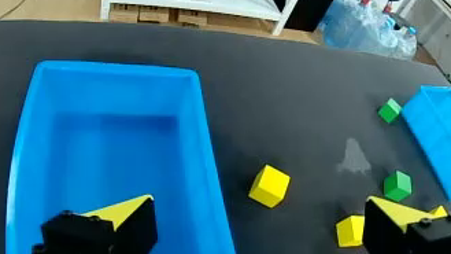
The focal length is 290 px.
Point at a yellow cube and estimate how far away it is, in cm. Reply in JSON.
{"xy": [267, 191], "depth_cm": 28.4}
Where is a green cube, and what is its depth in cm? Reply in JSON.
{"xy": [399, 186], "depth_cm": 36.1}
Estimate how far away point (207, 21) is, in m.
1.73
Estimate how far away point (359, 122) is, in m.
0.47
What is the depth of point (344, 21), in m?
1.90
